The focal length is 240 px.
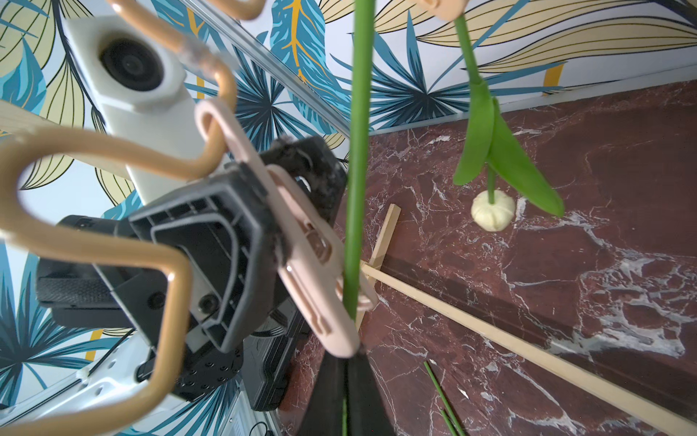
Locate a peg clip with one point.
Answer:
(301,256)

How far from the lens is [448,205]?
436 millimetres

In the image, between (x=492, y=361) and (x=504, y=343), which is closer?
(x=504, y=343)

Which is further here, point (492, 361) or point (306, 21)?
point (306, 21)

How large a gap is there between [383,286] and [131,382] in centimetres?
37.5

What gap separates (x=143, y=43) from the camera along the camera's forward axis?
0.11m

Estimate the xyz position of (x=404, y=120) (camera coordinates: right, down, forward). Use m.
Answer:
(0.163, -0.226, 0.634)

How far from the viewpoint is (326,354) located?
0.09 meters

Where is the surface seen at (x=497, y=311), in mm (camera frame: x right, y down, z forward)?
(205, 118, 322)

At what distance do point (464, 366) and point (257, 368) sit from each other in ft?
1.51

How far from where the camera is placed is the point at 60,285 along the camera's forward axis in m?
0.14

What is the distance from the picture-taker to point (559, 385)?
0.26 meters

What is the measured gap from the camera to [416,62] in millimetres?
457

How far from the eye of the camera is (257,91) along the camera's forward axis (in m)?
0.65

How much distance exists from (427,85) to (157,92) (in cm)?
49.6

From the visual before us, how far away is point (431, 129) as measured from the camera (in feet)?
1.78

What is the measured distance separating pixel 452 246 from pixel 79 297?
424 mm

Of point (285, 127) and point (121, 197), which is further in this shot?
point (285, 127)
